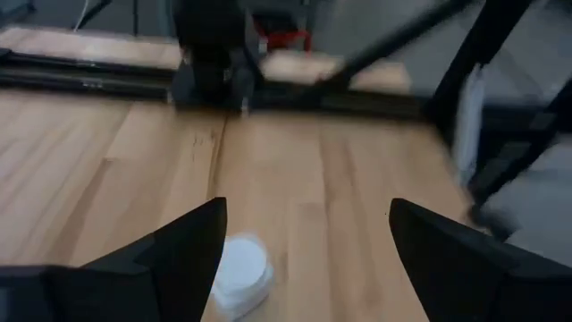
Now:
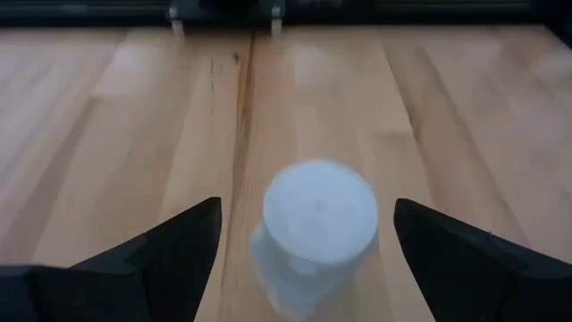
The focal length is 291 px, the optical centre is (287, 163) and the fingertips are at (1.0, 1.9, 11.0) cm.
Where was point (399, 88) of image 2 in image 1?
[323, 167]
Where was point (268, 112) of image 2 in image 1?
[230, 182]
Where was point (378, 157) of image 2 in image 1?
[298, 224]
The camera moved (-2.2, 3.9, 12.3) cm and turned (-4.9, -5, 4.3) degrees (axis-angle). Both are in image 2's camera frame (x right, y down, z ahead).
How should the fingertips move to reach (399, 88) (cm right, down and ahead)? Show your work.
Match in image 1: (323, 167)
Lens distortion: small
Without the rotation = (323, 167) rotated by (4.9, 5, -4.3) degrees = (349, 138)
Parallax in x = 349 - 399 = -50 px
Pixels from centre = 349 - 287 = 62 px
Depth = (focal length * move right - pixels from centre * move ahead) / parallax = (291 * (-2.2) - 62 * 12.3) / (-50) = (-640.2 - 762.6) / (-50) = -1402.8 / (-50) = 28.1 cm
Right of the camera = (x - centre x) * depth / focal length = (399 - 287) * 28.1 / 291 = 10.8 cm
Down from the camera = (y - centre y) * depth / focal length = (88 - 163) * 28.1 / 291 = -7.2 cm
From the fingertips = (right, down, depth) - fingertips = (10.8, -7.2, 28.1) - (1.0, 1.9, 11.0) = (9.8, -9.1, 17.1) cm
Between the fingers? no
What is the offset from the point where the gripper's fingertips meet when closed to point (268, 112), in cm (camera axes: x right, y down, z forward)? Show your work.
Match in image 1: (230, 182)
Lens distortion: small
Without the rotation = (230, 182) rotated by (4.9, 5, -4.3) degrees = (257, 160)
Parallax in y = 160 - 112 = 48 px
Pixels from centre = 160 - 163 = -3 px
Depth = (focal length * move down - pixels from centre * move ahead) / parallax = (291 * 3.9 - (-3) * 12.3) / 48 = (1134.9 - (-36.9)) / 48 = 1171.8 / 48 = 24.4 cm
Right of the camera = (x - centre x) * depth / focal length = (268 - 287) * 24.4 / 291 = -1.6 cm
Down from the camera = (y - centre y) * depth / focal length = (112 - 163) * 24.4 / 291 = -4.3 cm
From the fingertips = (right, down, depth) - fingertips = (-1.6, -4.3, 24.4) - (1.0, 1.9, 11.0) = (-2.6, -6.2, 13.4) cm
Between the fingers? no
